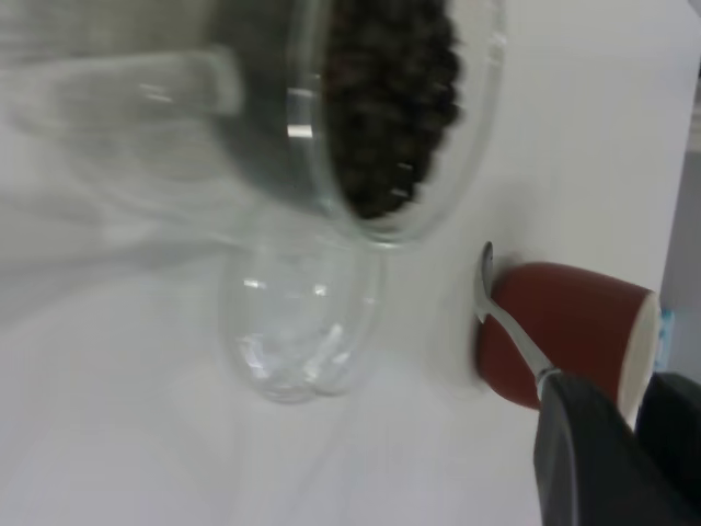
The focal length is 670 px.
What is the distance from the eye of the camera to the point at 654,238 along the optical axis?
2.591 feet

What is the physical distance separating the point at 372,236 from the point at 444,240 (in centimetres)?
20.6

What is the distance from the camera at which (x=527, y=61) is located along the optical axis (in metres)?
0.41

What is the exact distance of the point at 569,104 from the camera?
476 millimetres

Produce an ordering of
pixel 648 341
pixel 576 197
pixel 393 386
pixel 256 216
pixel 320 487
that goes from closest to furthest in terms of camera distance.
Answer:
pixel 256 216 → pixel 320 487 → pixel 393 386 → pixel 648 341 → pixel 576 197

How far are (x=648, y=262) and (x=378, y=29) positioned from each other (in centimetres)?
72.3

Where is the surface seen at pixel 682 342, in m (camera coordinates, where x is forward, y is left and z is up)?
(1.415, -0.678, -0.149)

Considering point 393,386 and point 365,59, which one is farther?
point 393,386

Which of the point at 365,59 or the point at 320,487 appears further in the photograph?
the point at 320,487

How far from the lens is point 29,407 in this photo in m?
0.18

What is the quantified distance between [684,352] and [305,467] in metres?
1.32

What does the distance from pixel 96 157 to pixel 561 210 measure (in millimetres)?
390

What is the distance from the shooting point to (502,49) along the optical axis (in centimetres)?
37.5

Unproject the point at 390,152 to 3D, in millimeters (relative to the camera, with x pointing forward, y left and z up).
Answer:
(162, -8, 29)

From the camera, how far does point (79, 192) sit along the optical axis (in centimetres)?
18.4

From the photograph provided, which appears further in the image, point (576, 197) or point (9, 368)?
point (576, 197)

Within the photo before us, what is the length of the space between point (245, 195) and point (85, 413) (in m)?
0.09

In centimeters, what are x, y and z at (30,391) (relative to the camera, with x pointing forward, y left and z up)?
(18.3, 8.9, -3.3)

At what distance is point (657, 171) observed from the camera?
2.441 ft

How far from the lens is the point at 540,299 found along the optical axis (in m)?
0.39

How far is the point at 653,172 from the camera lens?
2.379 ft

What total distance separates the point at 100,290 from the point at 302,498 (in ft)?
0.49

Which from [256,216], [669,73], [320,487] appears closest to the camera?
[256,216]
